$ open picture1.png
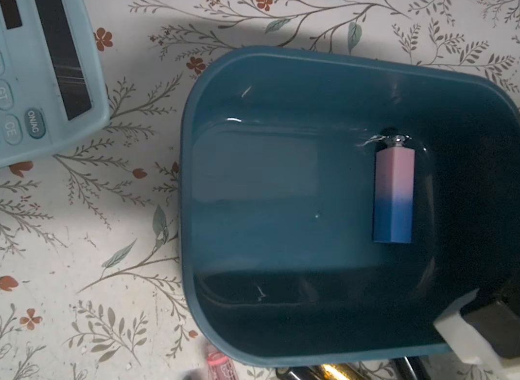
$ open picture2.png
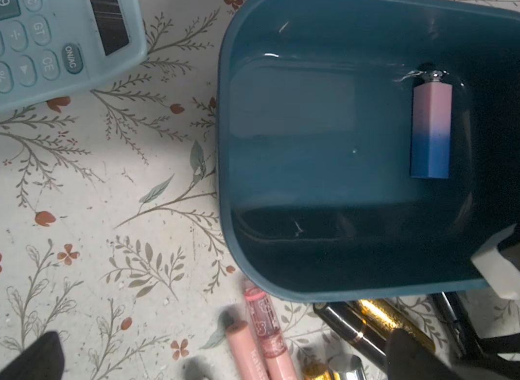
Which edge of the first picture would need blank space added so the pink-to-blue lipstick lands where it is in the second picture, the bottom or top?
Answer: Bottom
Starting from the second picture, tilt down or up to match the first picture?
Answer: Up
